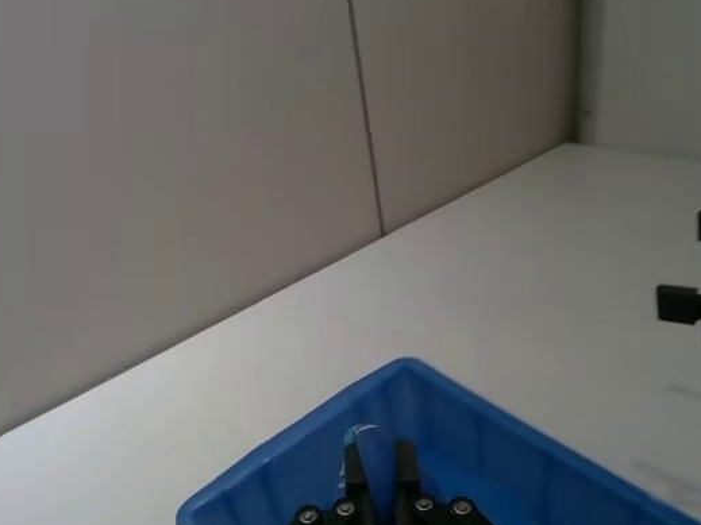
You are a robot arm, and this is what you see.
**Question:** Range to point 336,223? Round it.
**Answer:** 0.65 m

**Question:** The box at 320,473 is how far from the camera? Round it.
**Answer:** 0.33 m

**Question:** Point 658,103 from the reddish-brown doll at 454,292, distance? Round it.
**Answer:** reddish-brown doll not visible

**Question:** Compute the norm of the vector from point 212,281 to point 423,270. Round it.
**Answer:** 0.23 m

